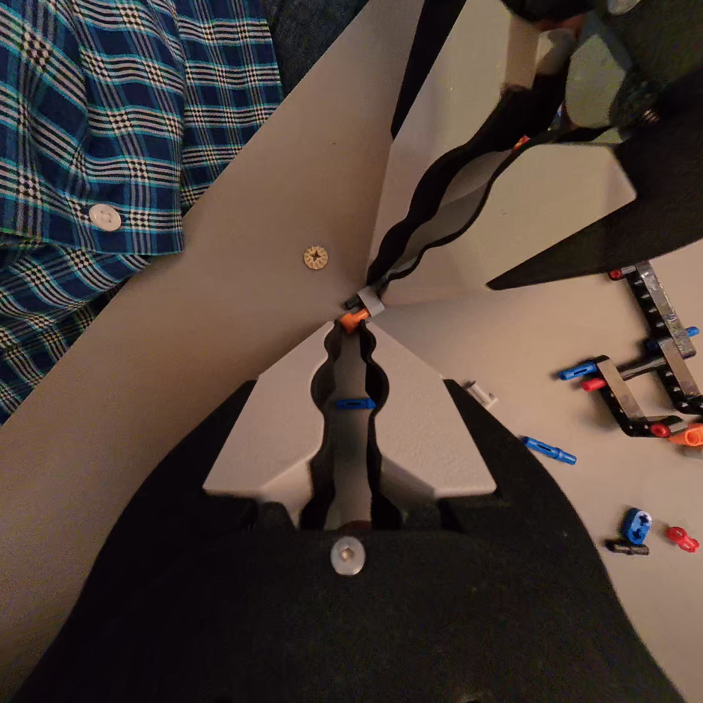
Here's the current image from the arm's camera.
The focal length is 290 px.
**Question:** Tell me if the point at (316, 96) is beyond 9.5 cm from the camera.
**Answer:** yes

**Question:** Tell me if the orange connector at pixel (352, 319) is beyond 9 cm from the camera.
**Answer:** yes

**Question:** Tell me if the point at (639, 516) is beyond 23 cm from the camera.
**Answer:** no

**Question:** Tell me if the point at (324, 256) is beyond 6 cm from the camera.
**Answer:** yes

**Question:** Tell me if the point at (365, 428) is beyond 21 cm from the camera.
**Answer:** no

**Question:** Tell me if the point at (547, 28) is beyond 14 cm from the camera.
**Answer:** no

